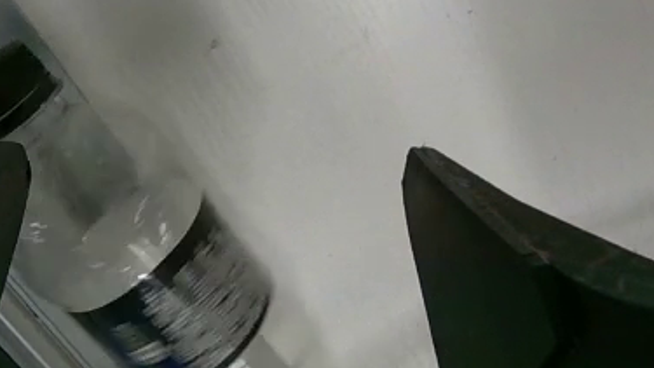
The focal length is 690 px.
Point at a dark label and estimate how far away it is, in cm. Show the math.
Location: (189, 320)
Endpoints: (122, 365), (248, 255)
Size in the image = sqrt((248 - 122)^2 + (365 - 255)^2) = 167 px
Real size: about 5.7 cm
Depth = focal length * real size / size in the image = 690 * 5.7 / 167 = 23.6 cm
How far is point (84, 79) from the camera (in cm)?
22.3
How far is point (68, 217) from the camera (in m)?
0.219
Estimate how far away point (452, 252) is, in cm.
11.6
